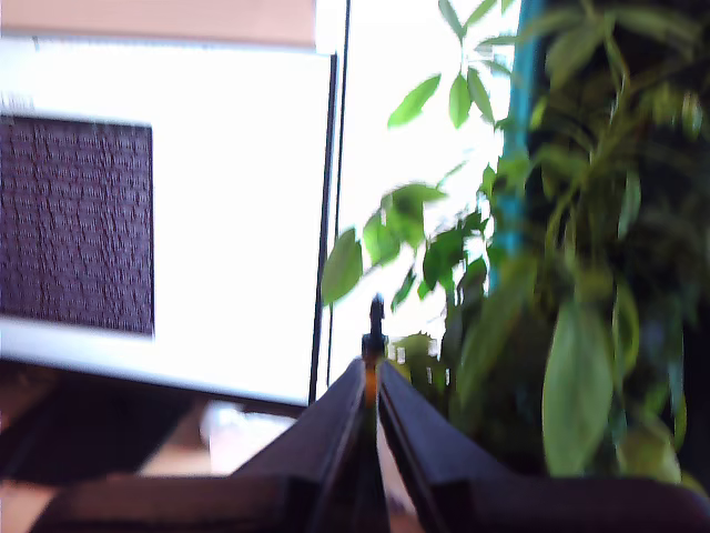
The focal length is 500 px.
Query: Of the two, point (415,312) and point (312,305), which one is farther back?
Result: point (415,312)
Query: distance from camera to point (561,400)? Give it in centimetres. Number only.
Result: 21.9
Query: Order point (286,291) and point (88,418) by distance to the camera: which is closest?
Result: point (286,291)
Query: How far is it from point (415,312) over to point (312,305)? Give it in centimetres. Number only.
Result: 18.6
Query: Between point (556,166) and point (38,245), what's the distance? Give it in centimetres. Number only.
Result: 48.6
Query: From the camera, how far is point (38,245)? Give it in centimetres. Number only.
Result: 47.5
